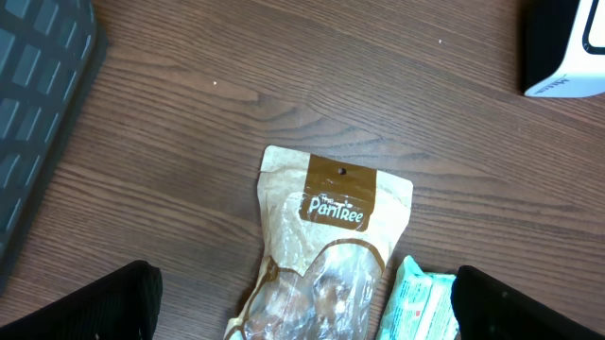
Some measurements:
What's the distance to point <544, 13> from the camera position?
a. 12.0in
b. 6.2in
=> a.
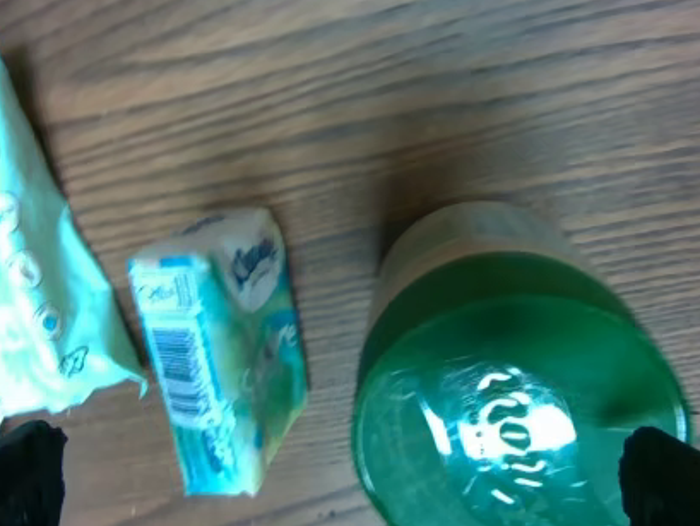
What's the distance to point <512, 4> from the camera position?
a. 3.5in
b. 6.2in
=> b.
